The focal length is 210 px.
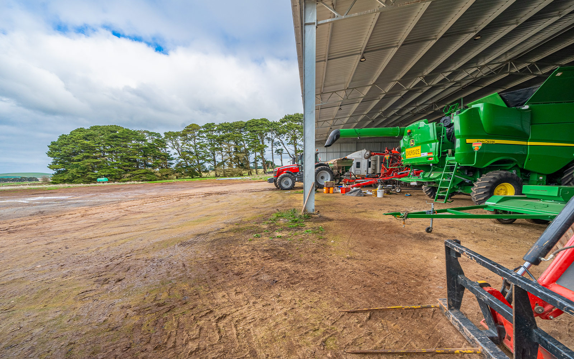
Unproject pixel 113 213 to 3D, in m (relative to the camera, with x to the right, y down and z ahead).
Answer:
(-5.90, 1.16, 7.02)

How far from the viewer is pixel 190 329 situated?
1.77m

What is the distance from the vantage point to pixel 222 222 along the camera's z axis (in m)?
5.39

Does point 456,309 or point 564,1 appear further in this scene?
point 564,1

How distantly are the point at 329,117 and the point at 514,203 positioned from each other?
15186mm

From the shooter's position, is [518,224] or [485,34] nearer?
[518,224]

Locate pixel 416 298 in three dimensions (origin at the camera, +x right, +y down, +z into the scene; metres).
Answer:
(1.31, 1.21, 2.10)

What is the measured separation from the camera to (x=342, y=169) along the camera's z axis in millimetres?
14086

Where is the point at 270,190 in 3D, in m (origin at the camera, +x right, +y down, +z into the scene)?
(-1.03, 0.69, 13.00)

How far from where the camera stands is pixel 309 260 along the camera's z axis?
3039mm

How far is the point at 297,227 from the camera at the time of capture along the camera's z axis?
15.6ft

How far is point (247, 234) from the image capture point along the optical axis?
4.30 m

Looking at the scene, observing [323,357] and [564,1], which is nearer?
[323,357]

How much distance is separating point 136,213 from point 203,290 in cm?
614

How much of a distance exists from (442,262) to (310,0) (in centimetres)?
658

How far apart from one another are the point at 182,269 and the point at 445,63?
13.4 m

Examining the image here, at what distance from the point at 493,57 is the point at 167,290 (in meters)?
14.4

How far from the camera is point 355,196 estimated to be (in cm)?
944

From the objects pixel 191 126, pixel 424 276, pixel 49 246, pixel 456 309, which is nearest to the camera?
pixel 456 309

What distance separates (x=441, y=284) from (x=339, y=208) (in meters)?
4.51

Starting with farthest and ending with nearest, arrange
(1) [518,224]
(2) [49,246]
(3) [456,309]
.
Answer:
(1) [518,224] > (2) [49,246] > (3) [456,309]

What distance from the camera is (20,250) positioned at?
3758 mm

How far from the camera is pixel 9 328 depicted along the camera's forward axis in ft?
6.02
